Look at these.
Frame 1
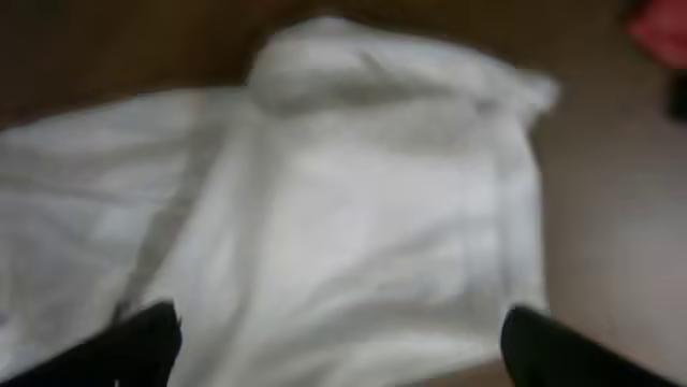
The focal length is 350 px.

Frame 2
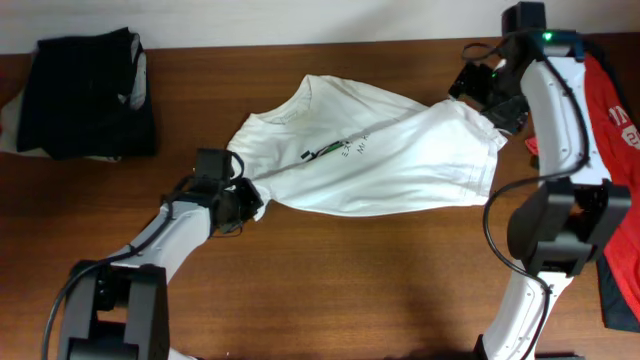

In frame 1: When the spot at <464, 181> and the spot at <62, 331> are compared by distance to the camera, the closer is the spot at <464, 181>.
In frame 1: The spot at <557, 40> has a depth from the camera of 20 cm.
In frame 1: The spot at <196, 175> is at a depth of 26 cm.
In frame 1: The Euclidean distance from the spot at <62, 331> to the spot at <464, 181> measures 39 cm.
